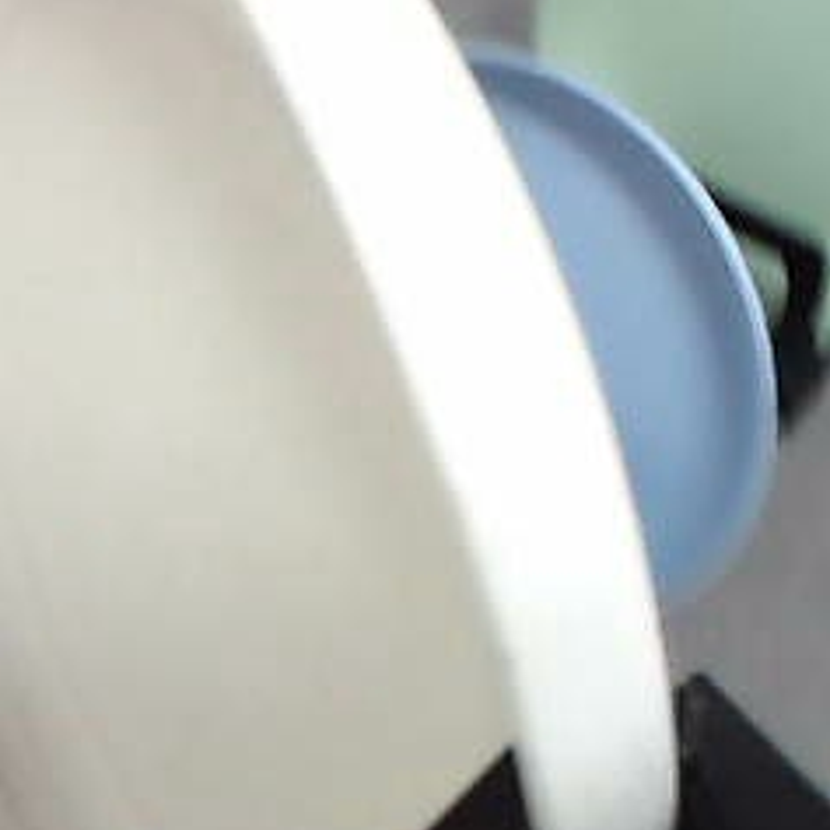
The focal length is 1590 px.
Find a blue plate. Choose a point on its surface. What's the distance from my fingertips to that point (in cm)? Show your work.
Where the fingertips would meet: pixel (638, 729), depth ≈ 13.3 cm
Blue plate: pixel (649, 250), depth ≈ 48.2 cm
Ahead = object depth − fingertip depth = 48.2 − 13.3 = 34.9 cm
Right of the fingertips ≈ 0.3 cm
Down from the fingertips ≈ -7.5 cm
Total distance = √(ahead² + right² + down²) = √(34.9² + 0.3² + (-7.5)²) = 35.7 cm
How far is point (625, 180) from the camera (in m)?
0.474
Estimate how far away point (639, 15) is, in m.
0.602
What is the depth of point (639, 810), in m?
0.101
